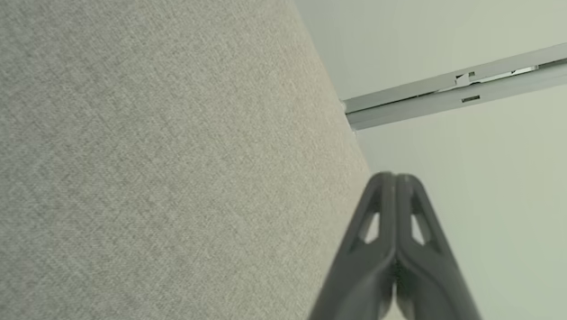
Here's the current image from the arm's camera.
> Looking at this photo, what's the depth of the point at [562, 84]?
699mm.
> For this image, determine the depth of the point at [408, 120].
Somewhere near 848mm.
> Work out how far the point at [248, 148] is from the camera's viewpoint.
Approximately 294mm.
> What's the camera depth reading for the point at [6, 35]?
Depth: 182mm.
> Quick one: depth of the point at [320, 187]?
Somewhere near 375mm.
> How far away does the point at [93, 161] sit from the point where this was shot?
I'd say 200mm.
